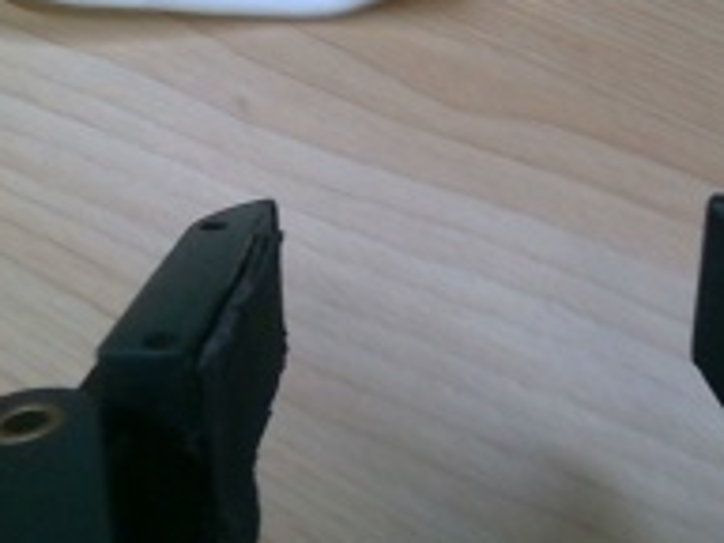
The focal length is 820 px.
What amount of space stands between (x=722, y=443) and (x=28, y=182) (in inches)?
4.94

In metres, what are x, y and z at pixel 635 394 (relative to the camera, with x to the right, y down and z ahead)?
(0.044, 0.019, 0.130)

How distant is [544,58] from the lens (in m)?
0.164

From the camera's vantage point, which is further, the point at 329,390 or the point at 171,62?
the point at 171,62

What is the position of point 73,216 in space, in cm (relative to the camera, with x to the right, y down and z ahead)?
(-5.0, -1.0, 14.7)

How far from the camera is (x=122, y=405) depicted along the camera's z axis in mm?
68

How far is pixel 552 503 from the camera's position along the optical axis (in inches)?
4.81

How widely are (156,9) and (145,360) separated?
0.401 feet

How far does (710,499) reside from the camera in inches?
4.79

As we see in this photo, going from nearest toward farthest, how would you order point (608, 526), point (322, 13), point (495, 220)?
point (608, 526), point (495, 220), point (322, 13)

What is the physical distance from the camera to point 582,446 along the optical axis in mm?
126

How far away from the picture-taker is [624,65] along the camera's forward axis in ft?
0.536

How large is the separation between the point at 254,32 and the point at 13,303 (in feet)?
0.233

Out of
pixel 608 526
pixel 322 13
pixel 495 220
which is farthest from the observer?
pixel 322 13

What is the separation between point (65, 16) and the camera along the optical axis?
170 millimetres

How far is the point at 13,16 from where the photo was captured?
6.71 inches

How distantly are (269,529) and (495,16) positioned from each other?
4.39 inches

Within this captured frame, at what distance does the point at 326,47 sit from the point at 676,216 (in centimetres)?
7.7

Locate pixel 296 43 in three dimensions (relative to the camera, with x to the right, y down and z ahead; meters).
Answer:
(-0.013, -0.047, 0.167)

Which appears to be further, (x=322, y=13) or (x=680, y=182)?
(x=322, y=13)

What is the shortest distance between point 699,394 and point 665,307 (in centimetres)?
1.6

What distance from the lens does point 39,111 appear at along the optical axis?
0.520 ft
